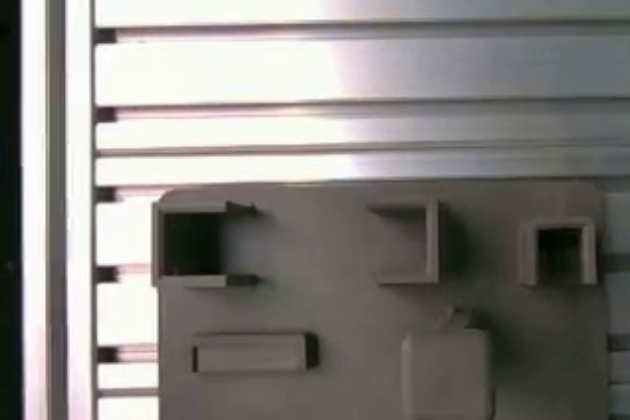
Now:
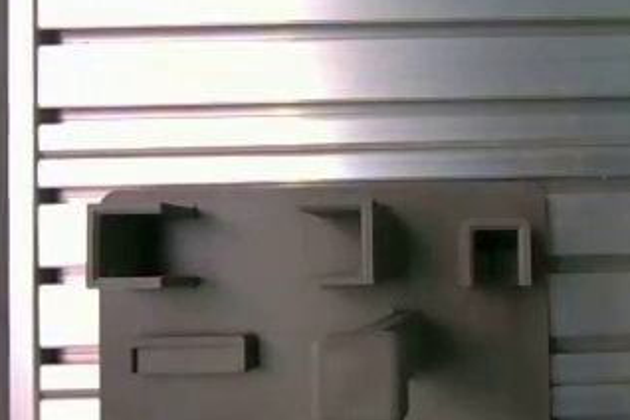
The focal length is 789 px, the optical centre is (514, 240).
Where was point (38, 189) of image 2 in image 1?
[95, 187]
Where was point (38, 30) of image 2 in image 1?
[95, 29]
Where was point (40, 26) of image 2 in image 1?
[97, 25]
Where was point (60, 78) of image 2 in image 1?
[116, 76]
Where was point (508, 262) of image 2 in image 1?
[569, 261]
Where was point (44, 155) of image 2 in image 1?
[101, 154]
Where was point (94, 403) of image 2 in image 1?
[152, 401]
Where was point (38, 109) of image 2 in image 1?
[96, 108]
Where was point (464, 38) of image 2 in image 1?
[521, 37]
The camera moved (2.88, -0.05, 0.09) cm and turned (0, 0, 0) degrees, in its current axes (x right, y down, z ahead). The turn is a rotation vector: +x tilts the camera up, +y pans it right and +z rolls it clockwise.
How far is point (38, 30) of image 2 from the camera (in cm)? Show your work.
Match in image 1: (95, 29)
Lens distortion: too large to triangulate
Depth ≈ 39.2 cm
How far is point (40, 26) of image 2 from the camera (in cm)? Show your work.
Match in image 1: (97, 25)
Lens distortion: too large to triangulate
Depth ≈ 39.3 cm
